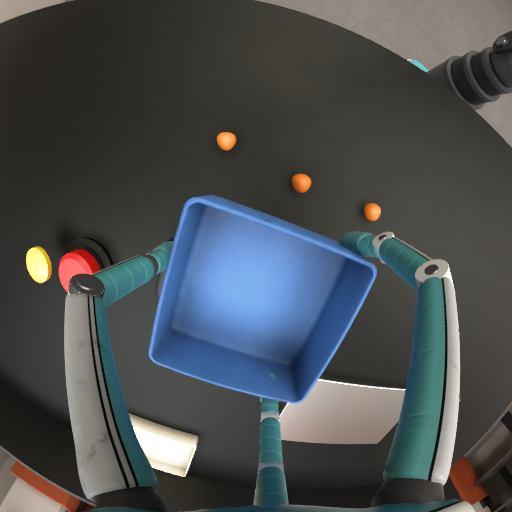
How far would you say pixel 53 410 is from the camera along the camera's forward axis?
0.427m

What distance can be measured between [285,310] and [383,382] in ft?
1.112

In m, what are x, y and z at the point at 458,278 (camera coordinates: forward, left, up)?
(0.334, -0.345, -0.038)

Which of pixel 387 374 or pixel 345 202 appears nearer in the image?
pixel 345 202

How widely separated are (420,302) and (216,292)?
0.152m

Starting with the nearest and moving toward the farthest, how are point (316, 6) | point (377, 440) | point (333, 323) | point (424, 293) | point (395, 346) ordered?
point (424, 293) < point (333, 323) < point (395, 346) < point (377, 440) < point (316, 6)

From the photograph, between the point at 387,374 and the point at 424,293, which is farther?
the point at 387,374

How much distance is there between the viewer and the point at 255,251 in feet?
0.612

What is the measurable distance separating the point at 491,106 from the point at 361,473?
2.057 metres

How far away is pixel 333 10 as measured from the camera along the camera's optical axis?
83.1 centimetres

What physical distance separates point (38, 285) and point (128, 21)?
1.513 feet

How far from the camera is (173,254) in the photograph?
0.139m

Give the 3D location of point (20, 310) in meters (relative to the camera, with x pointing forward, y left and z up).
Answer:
(0.348, 0.478, -0.111)

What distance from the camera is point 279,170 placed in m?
0.294

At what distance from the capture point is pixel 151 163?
0.949 feet

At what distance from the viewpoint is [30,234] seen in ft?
1.015

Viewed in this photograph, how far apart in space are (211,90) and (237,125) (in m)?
0.060

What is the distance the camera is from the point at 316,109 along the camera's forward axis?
0.273 m

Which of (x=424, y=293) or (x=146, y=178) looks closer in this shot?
(x=424, y=293)

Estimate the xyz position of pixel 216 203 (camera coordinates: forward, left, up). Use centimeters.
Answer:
(13.2, 2.1, 2.8)

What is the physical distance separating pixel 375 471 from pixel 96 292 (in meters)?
0.850

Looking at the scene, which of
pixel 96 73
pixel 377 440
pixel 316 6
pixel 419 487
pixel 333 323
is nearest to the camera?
pixel 419 487

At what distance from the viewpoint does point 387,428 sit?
1.342 ft
